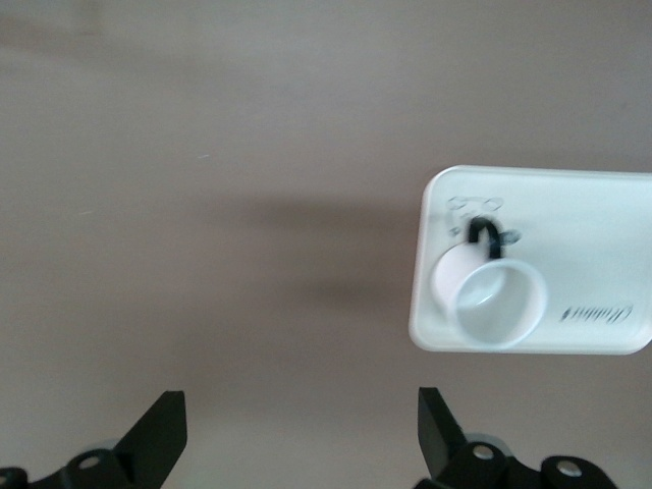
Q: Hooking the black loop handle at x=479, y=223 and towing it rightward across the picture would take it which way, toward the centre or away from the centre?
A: Away from the centre
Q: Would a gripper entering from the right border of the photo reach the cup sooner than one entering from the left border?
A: Yes
